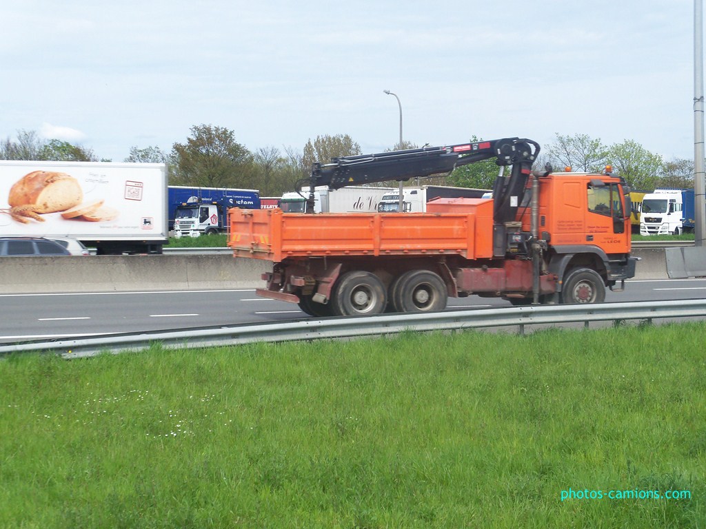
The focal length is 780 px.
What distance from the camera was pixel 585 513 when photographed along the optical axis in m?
4.59

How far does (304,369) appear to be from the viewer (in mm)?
8352

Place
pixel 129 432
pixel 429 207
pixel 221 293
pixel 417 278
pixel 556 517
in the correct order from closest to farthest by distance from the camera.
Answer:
pixel 556 517 < pixel 129 432 < pixel 417 278 < pixel 429 207 < pixel 221 293

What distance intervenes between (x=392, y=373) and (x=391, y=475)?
3.06 meters

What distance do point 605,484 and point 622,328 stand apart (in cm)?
670

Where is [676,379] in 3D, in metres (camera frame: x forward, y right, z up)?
(7.95, 3.30, -1.18)

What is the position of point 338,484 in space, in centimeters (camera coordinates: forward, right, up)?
(509, -9, -144)

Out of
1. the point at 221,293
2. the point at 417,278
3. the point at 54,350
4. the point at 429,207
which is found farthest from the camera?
the point at 221,293

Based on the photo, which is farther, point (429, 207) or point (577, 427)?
point (429, 207)

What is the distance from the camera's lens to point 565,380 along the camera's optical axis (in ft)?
26.2

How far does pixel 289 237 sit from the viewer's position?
1279 cm

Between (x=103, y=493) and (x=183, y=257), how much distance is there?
1661 cm

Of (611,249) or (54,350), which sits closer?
(54,350)

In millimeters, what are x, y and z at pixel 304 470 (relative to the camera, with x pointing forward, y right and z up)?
(5312, -331, -1404)

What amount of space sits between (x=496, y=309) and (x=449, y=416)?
4399mm

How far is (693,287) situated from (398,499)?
19.4 meters

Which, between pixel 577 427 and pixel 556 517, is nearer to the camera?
pixel 556 517

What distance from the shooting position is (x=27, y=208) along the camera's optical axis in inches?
1143

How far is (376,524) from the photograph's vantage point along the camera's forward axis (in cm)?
451

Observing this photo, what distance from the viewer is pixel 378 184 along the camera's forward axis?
7706cm

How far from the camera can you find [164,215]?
99.8ft

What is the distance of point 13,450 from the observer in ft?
18.9

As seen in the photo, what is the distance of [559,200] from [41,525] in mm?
11712
